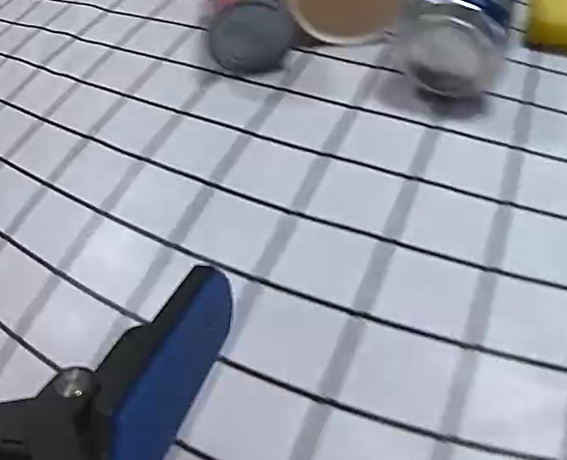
The distance from the camera to pixel (204, 247) is 24 cm.
The distance between the lens and pixel (466, 213) is 24 cm.
Measured from the camera, pixel (303, 405) is 19 cm away.
The depth of pixel (403, 133) is 27 cm.
Pixel (423, 136) has a depth from the camera of 27 cm.
From the viewpoint of this photo, pixel (419, 300) is 21 cm away.
Measured from the camera, pixel (399, 284) is 22 cm away.
